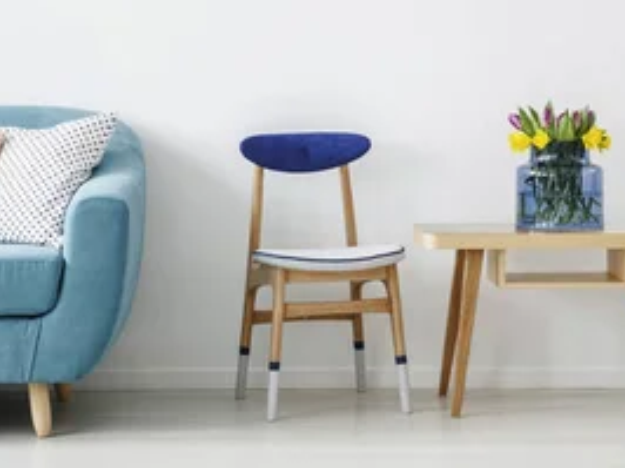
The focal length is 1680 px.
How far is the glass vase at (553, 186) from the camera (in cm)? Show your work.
Opposite edges: (515, 186), (603, 186)
Physical size ≈ 20.9 cm
Size in the image = 603 − 515 = 88 px
Distance from the camera = focal length × physical size / size in the image = 1680 × 20.9 / 88 = 399.0 cm
